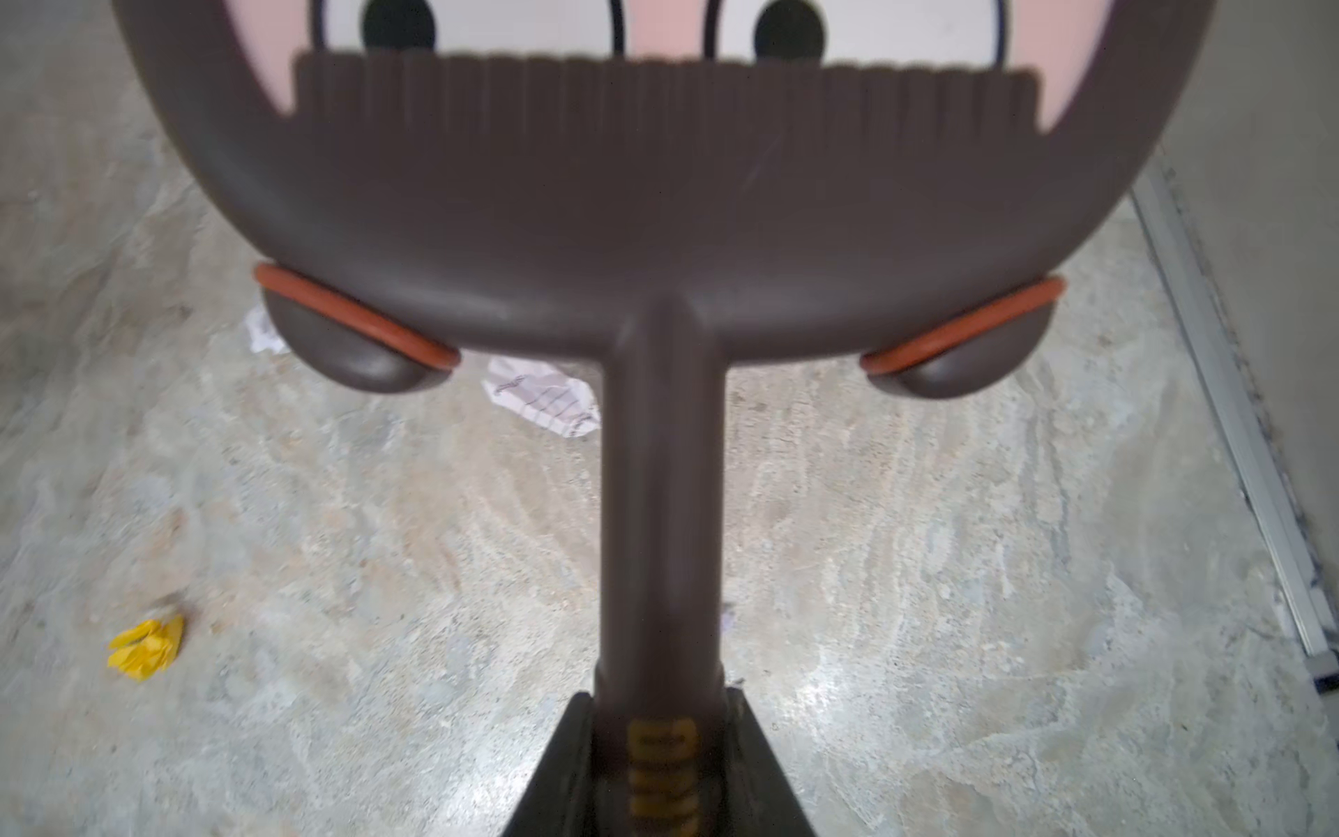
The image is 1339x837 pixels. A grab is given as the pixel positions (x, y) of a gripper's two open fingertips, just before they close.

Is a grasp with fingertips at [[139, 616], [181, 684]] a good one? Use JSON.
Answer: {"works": true}

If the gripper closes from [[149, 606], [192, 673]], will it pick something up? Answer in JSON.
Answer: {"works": true}

